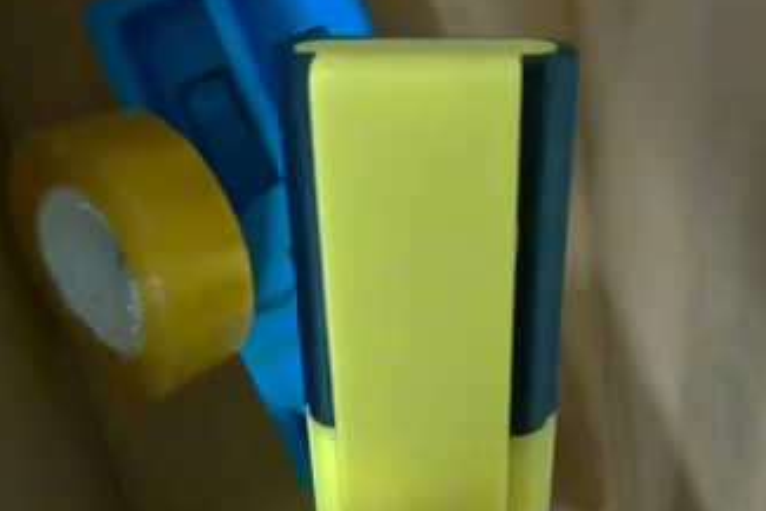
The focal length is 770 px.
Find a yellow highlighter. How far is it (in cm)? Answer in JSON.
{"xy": [418, 316], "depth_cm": 6.9}
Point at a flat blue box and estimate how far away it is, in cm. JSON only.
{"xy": [203, 31], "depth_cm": 15.4}
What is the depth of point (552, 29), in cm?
17.8
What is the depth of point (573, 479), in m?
0.208
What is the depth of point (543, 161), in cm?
6.4
